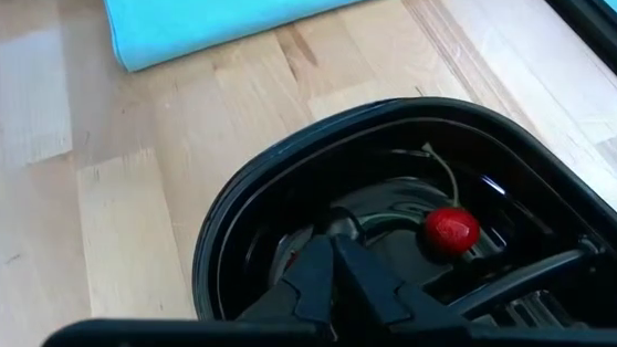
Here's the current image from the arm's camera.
A tight bounding box around the red berry must grow to also include the tupperware. Which side edge has to be pushed outward, the left or right one? Answer: Left.
Want the red berry closer to the image centre? Push it from which side, left or right? Answer: Right.
